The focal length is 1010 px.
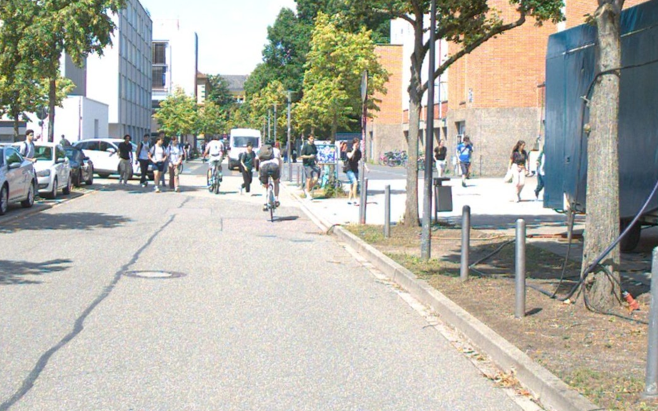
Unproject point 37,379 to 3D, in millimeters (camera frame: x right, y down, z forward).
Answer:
(-1907, 1086, 6570)

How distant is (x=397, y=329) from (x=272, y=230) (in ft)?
35.4

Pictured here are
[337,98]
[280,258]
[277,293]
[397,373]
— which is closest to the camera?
[397,373]

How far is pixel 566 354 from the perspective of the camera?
7.29 meters

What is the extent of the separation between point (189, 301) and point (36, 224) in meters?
10.1

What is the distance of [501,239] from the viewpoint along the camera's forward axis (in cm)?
1548

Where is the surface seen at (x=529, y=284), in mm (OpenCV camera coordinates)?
(1994, 747, 10315)

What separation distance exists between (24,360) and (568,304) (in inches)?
185

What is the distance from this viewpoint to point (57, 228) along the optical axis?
18.4m

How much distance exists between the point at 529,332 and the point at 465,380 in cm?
119

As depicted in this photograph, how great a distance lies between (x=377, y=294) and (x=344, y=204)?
17078 mm

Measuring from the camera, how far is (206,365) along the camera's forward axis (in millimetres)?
7317

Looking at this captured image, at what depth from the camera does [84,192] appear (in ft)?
99.1

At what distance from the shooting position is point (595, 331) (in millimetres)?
8157

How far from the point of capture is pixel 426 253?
1294cm

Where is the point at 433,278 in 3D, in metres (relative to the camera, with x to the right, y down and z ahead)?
(1.12, 0.74, 11.11)

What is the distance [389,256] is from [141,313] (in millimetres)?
4889

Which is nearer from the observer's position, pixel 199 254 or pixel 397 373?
pixel 397 373

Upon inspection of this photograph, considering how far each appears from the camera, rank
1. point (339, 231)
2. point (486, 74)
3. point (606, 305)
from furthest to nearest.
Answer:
1. point (486, 74)
2. point (339, 231)
3. point (606, 305)

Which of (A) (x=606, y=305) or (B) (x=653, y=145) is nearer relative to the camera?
(A) (x=606, y=305)

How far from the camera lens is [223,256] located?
1421 cm

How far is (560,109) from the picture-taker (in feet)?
50.9

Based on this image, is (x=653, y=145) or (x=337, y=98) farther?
(x=337, y=98)
